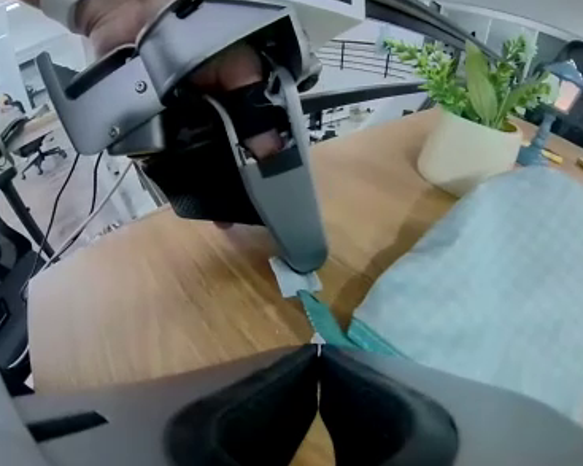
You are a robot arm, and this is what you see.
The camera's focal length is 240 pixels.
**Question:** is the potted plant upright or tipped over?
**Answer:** upright

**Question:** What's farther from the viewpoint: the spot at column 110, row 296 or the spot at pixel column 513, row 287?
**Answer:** That's the spot at column 110, row 296.

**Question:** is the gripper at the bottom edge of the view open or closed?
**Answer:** it's closed, with its dark tips pressed together.

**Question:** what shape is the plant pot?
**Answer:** it's a rounded pot, like a cup or bowl.

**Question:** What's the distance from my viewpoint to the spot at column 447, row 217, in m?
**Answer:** The spot at column 447, row 217 sits about 0.132 m away.

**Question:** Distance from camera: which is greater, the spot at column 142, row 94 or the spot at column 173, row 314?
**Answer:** My answer is the spot at column 173, row 314.

